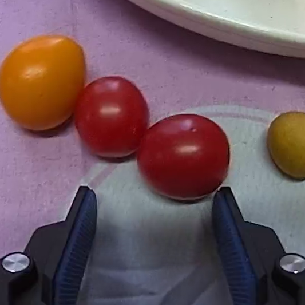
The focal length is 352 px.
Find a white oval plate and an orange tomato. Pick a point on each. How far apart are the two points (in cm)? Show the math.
White oval plate: pixel (216, 20), depth ≈ 13.2 cm
Orange tomato: pixel (42, 82), depth ≈ 12.3 cm
Difference across the image ≈ 6.9 cm
Depth difference = 13.2 − 12.3 = 0.9 cm
Total distance = √(difference across the image² + depth difference²) = √(6.9² + 0.9²) = 7.0 cm
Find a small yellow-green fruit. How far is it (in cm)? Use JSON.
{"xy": [300, 145], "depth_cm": 12.3}
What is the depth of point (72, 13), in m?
0.18
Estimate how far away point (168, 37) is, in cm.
17.3
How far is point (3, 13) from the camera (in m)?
0.18
